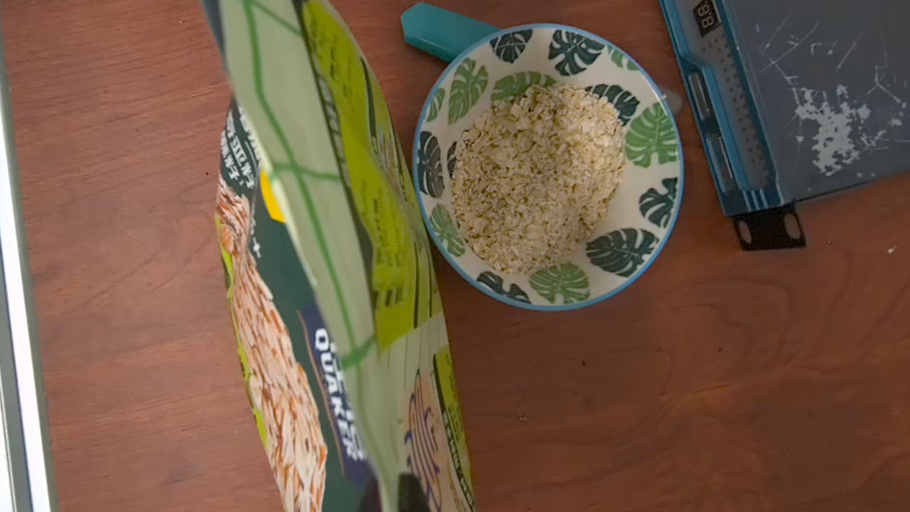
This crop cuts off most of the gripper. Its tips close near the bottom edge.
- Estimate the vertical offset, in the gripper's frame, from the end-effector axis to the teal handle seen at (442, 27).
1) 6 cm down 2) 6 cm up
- 2
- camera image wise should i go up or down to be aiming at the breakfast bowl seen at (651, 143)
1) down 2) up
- 2
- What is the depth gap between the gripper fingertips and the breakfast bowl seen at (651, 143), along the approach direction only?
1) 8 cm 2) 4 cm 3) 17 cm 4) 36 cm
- 3
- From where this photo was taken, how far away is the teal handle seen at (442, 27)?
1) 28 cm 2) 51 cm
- 1
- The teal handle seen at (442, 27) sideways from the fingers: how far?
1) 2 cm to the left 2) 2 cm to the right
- 2
